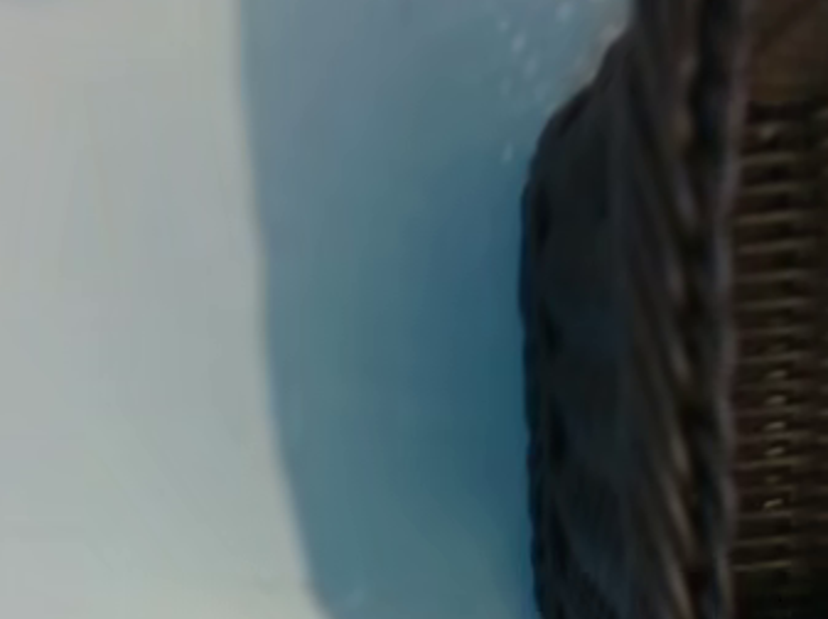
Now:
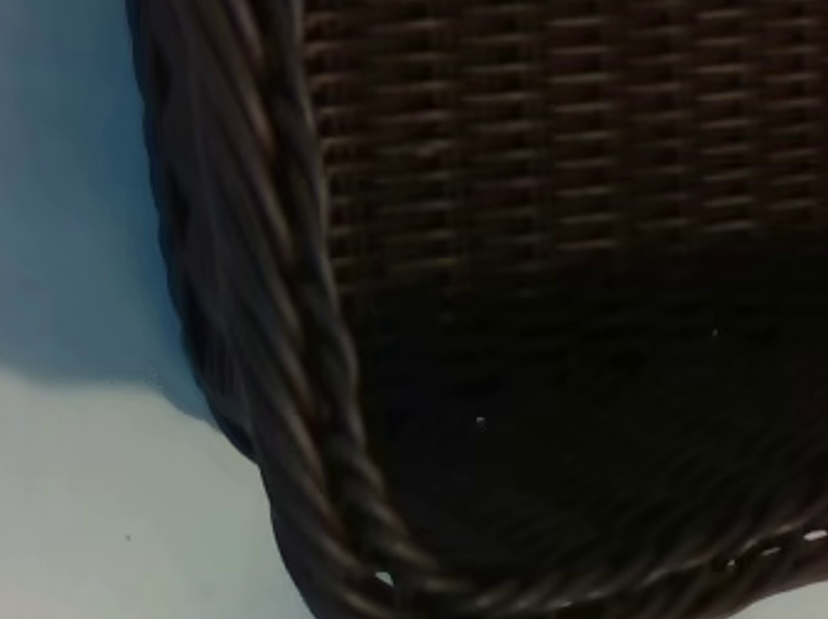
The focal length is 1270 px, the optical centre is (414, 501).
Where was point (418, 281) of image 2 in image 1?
[756, 579]
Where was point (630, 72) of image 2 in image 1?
out of view
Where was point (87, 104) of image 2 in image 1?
[480, 436]
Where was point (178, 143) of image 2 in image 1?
[574, 513]
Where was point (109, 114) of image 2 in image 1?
[498, 442]
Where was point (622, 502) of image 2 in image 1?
out of view
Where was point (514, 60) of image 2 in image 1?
out of view
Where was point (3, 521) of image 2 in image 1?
out of view
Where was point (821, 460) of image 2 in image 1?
out of view
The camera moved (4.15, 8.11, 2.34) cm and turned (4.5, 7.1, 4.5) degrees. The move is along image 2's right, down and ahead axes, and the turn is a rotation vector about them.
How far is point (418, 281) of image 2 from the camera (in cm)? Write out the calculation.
In image 1: (756, 579)
Lens distortion: small
Corrected for the turn = (756, 579) rotated by (-4.5, -7.1, -4.5) degrees = (603, 656)
Shift in y = 656 - 281 = 375 px
Pixels from centre = 656 - 501 = 155 px
Depth = (focal length · move down - pixels from centre · move ahead) / shift = (1270 · 8.11 - 155 · 2.34) / 375 = (10299.7 - 362.7) / 375 = 9937 / 375 = 26.5 cm
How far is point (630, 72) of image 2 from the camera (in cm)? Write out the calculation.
In image 1: out of view, so can't triangulate
Depth ≈ 27.9 cm
